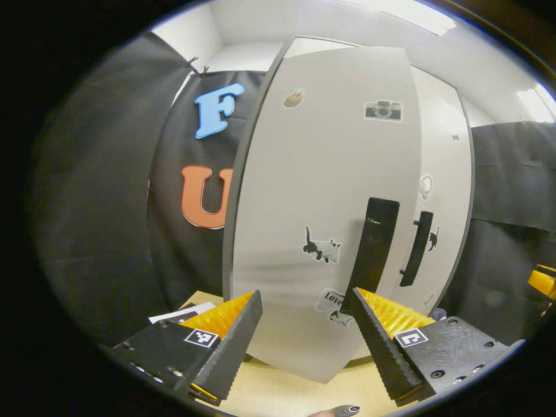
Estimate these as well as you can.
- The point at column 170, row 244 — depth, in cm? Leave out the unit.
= 86.5
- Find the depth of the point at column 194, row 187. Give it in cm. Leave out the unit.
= 85.0
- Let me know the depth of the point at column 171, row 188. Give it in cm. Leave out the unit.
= 84.0
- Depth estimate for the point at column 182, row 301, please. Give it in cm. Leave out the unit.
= 90.1
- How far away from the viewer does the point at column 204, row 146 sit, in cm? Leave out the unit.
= 83.5
